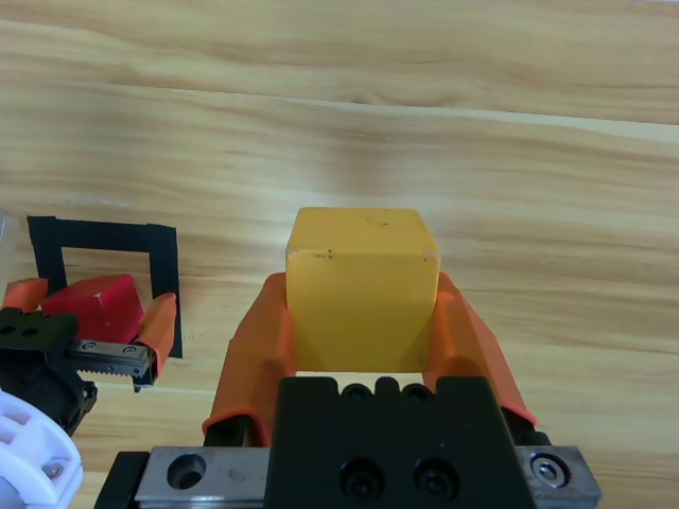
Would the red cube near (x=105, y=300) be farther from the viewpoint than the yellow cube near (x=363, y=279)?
yes
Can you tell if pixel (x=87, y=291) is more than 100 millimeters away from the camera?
yes
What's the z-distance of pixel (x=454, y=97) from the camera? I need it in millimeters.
roughly 251 millimeters
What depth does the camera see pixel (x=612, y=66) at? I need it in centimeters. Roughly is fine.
roughly 24 centimeters
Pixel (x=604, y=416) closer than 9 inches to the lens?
no
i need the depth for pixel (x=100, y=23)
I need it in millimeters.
roughly 242 millimeters
